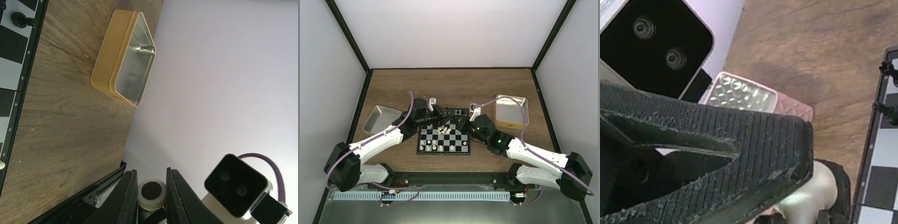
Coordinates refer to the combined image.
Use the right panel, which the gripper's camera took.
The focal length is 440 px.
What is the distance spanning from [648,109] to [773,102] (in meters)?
0.375

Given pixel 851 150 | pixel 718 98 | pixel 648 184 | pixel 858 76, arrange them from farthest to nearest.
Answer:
pixel 718 98, pixel 858 76, pixel 851 150, pixel 648 184

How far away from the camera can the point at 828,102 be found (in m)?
0.460

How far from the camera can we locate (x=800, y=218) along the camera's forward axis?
9.6 cm

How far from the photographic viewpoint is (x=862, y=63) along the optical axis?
434 mm

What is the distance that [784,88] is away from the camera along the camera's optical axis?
1.783 ft

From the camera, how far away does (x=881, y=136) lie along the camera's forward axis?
1.166 ft

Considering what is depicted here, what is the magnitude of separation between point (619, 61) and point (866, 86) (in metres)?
0.300

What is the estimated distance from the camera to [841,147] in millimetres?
417

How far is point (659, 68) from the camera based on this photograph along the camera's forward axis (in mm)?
176

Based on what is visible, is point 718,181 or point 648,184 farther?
point 648,184

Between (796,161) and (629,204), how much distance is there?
0.079 metres

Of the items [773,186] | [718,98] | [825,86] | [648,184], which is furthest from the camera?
[718,98]

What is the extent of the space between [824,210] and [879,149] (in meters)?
0.275

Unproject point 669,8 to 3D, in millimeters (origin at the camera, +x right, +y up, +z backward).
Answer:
(-31, 41, -175)

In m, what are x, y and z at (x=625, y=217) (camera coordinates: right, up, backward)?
(-0.026, -0.023, -0.098)

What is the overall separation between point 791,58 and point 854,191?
23.9 centimetres

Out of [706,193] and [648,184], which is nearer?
[706,193]

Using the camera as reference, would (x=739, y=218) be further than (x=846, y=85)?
No

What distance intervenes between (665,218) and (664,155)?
69 mm

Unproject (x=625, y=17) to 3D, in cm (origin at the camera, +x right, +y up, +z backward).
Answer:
(-4.5, 3.5, -16.3)

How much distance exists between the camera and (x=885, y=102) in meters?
0.366

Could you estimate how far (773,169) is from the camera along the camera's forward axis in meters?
0.092
